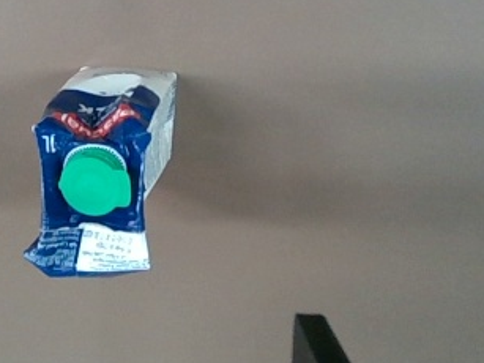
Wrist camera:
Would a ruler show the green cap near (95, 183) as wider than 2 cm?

yes

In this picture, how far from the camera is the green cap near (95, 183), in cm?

28.8

